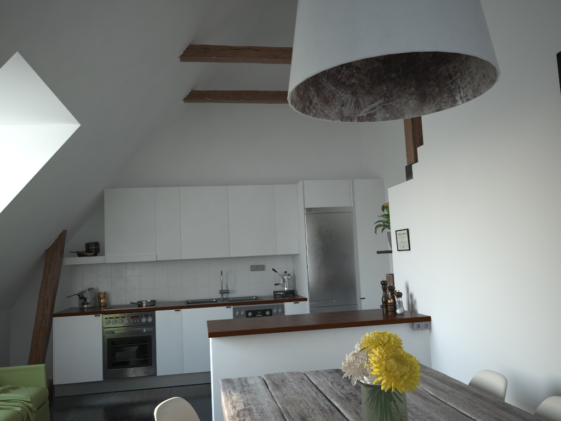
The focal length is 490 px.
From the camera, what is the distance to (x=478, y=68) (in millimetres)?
1698

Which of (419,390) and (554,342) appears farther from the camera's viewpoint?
(554,342)

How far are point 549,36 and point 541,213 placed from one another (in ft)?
2.87

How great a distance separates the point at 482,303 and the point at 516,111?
1.18 meters

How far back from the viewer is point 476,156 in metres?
3.04

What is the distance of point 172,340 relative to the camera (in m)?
5.60

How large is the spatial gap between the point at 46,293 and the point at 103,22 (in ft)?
11.7

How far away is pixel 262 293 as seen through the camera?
21.6 feet

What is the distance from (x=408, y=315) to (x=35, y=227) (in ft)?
11.9

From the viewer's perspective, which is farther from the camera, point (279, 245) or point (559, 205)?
point (279, 245)

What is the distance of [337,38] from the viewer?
55.3 inches

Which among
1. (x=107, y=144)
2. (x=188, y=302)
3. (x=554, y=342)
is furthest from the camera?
(x=188, y=302)

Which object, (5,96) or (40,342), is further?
(40,342)

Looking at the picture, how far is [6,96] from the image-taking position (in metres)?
3.28

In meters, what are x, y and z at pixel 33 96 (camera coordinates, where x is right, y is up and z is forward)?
(-1.68, 0.77, 3.31)

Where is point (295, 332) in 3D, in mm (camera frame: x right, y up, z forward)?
(107, -896, 3570)

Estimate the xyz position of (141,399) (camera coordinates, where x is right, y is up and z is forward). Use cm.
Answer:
(-147, -200, 514)

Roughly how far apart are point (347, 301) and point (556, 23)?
13.7 ft

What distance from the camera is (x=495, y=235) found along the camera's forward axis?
2.87 m

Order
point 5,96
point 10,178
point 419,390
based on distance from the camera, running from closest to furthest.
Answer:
point 419,390, point 5,96, point 10,178

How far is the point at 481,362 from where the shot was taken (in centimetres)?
305

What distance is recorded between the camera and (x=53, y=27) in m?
2.74

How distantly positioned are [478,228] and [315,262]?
3067 mm
